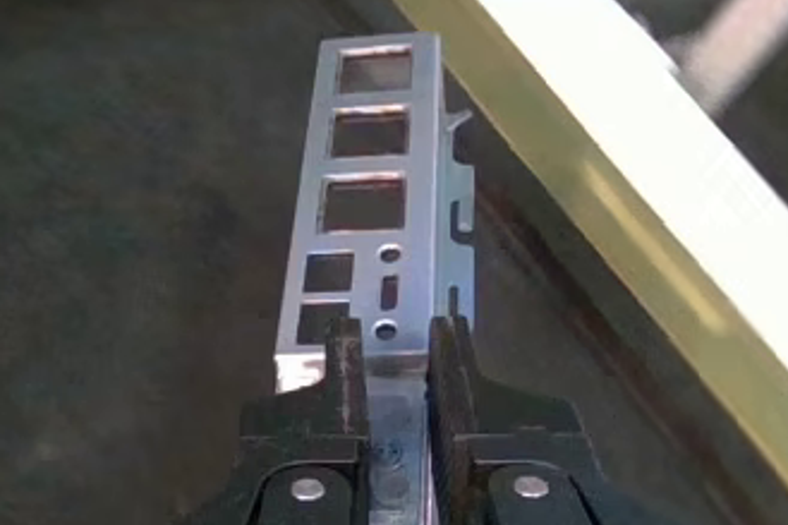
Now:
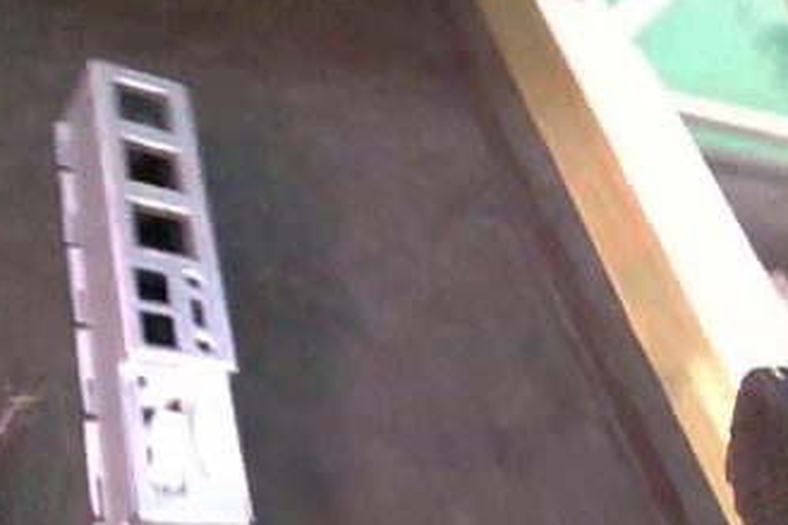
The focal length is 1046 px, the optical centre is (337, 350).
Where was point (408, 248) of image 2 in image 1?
[266, 135]
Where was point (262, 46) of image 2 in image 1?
out of view
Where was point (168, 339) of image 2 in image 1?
moved
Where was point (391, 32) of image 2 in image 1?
out of view
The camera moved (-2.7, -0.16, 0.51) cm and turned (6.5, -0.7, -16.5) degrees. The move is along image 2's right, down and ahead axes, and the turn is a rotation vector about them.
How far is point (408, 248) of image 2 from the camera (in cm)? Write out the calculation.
In image 1: (266, 135)
Lens distortion: small
Corrected for the turn = (266, 135) rotated by (-6.5, 0.7, 16.5) degrees = (326, 246)
Shift in x = 326 - 408 = -82 px
Pixels from centre = 326 - 337 = -11 px
Depth = (focal length * move right - pixels from centre * move ahead) / shift = (1046 * (-2.7) - (-11) * 0.51) / (-82) = (-2824.2 - (-5.61)) / (-82) = -2818.59 / (-82) = 34.4 cm
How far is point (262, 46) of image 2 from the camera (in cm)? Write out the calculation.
In image 1: out of view, so can't triangulate
Depth by eye ~ 35.5 cm
